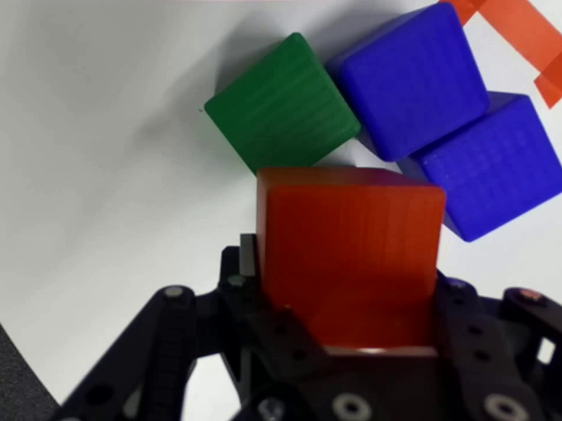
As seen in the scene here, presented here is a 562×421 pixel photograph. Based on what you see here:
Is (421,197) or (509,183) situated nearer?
(421,197)

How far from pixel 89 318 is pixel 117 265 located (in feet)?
0.156

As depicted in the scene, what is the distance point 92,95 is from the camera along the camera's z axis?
209 mm

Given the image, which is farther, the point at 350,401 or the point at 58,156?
the point at 58,156

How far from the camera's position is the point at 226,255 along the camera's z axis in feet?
0.486

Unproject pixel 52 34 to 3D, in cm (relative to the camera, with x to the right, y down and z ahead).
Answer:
(-11.9, -9.2, 19.8)

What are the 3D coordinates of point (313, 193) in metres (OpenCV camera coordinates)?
(0.009, -0.005, 0.116)

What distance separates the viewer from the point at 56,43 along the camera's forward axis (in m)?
0.199

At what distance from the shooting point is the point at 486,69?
21.9 centimetres

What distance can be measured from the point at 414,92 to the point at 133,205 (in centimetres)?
16.2

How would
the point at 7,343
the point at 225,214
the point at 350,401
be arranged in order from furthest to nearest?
the point at 7,343
the point at 225,214
the point at 350,401

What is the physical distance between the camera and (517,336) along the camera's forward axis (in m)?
0.120

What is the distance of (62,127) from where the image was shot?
0.702 feet

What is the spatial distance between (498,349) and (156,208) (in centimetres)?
18.9

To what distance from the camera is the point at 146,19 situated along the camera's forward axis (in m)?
0.198

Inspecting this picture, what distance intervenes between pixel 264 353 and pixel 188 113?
16.0 centimetres

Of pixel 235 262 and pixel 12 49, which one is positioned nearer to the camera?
pixel 235 262

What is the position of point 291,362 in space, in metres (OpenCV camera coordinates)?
(0.002, 0.032, 0.085)

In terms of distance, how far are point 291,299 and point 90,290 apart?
7.19 inches

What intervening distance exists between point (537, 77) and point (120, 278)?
262 mm

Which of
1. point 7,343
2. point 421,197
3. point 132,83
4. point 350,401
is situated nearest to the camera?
point 350,401

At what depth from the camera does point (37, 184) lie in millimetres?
225

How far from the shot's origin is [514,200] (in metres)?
0.190
